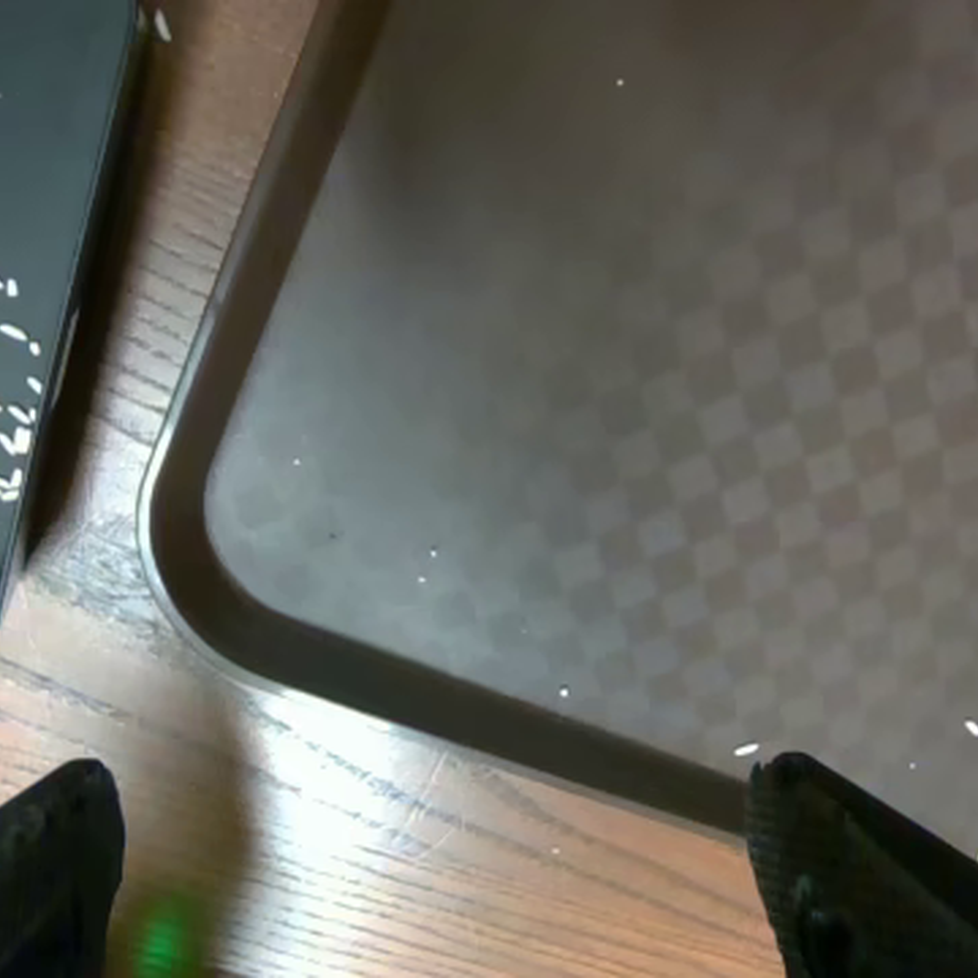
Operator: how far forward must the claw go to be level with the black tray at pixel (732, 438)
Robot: 15.2 cm
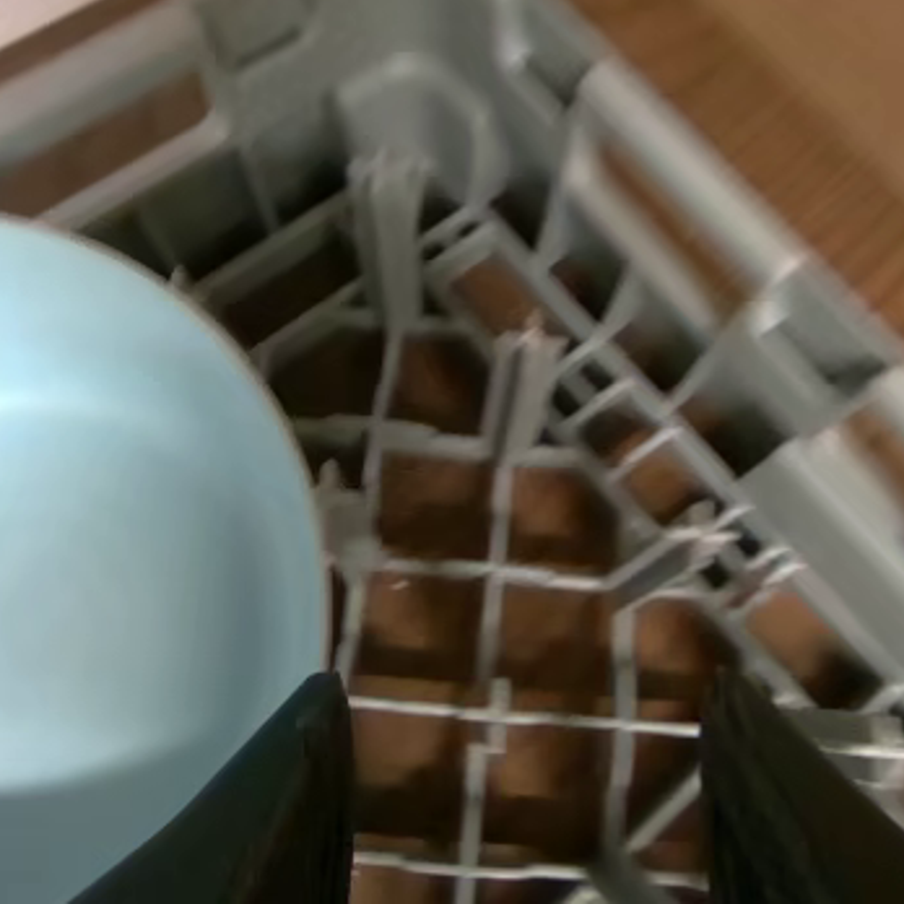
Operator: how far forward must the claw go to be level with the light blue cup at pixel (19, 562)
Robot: 6.8 cm
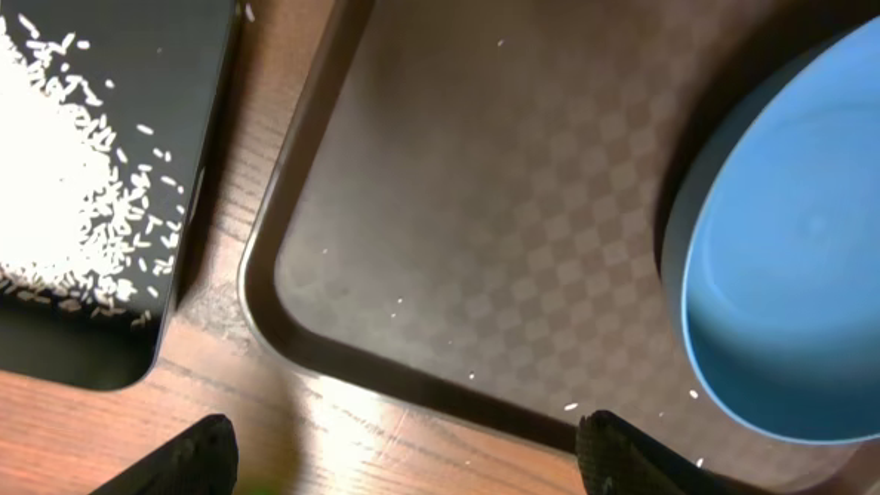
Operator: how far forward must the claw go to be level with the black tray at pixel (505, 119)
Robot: 15.6 cm
